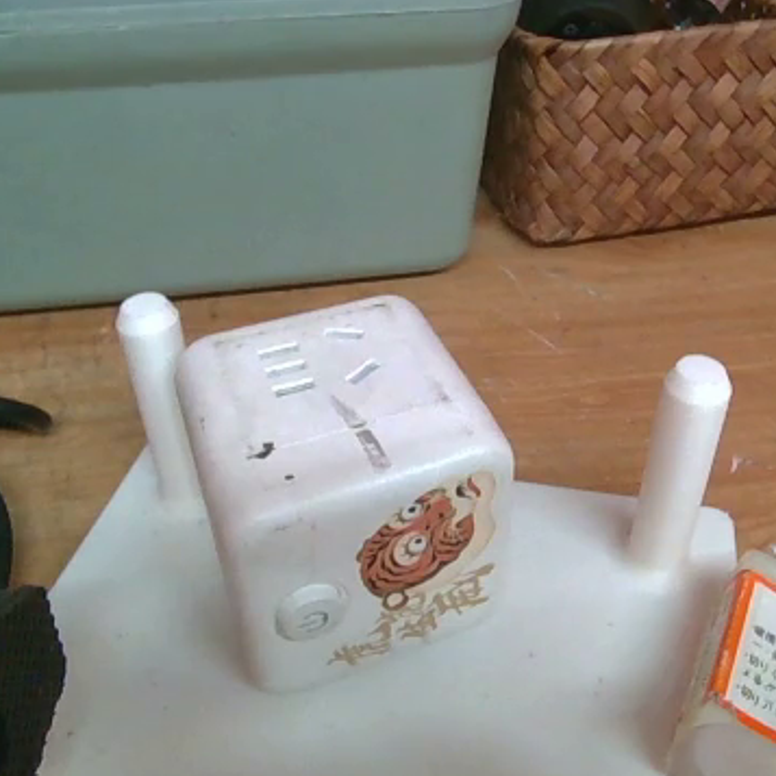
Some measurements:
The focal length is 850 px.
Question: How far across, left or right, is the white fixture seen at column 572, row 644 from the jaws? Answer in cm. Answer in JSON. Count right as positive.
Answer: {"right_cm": 2.4}

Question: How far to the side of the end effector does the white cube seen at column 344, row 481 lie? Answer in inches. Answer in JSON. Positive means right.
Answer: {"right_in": -0.8}

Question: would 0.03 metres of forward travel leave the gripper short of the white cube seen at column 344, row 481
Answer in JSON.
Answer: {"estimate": true}

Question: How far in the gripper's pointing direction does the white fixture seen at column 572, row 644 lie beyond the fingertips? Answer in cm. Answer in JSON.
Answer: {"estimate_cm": 6.6}

